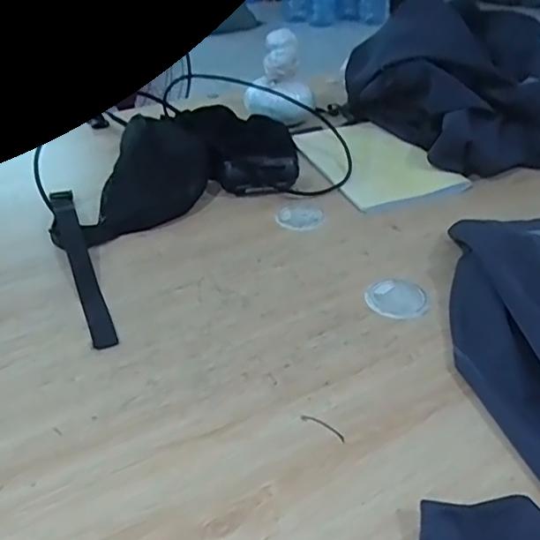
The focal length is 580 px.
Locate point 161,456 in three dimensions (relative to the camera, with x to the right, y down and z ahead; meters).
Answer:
(-0.087, 0.149, 0.458)

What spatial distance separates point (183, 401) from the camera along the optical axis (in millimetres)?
505

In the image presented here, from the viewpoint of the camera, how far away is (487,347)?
52.3 cm

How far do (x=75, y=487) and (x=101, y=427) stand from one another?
2.18 inches

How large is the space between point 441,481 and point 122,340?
12.59 inches

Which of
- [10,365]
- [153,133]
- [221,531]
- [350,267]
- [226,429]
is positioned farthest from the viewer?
[153,133]

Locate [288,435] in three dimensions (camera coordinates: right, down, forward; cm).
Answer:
(1.6, 13.7, 47.5)

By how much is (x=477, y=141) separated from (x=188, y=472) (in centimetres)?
61.2

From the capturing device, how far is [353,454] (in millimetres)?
459

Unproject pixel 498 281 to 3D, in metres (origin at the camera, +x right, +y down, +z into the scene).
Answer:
(0.220, 0.011, 0.553)

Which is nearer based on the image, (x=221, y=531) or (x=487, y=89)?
(x=221, y=531)

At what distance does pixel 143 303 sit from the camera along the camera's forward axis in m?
0.616

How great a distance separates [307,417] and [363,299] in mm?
175

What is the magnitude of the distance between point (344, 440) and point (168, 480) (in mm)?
143

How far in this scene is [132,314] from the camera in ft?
1.965

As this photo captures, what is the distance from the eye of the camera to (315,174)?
2.792 feet

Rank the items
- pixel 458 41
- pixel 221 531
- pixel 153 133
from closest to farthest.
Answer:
pixel 221 531, pixel 153 133, pixel 458 41

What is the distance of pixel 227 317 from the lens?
0.600 m

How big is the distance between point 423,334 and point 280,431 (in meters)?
0.188

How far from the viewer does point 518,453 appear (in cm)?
45.6

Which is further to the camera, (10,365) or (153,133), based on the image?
(153,133)

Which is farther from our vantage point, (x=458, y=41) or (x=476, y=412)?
(x=458, y=41)

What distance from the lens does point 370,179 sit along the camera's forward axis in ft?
2.733
